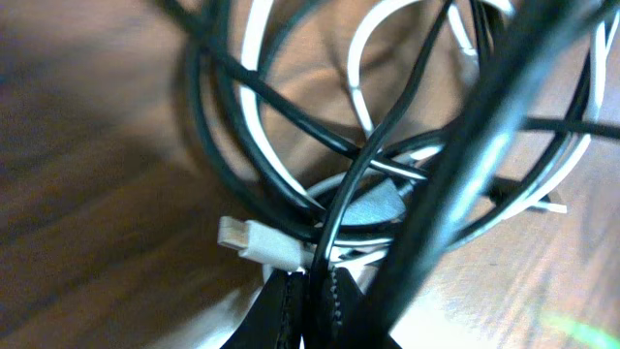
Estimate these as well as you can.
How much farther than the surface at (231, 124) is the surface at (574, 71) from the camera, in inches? 4.3
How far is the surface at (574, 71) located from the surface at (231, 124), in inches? 9.3
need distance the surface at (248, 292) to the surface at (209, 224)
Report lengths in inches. 1.0
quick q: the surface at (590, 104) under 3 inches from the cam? no
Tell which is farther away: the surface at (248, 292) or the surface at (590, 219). surface at (590, 219)
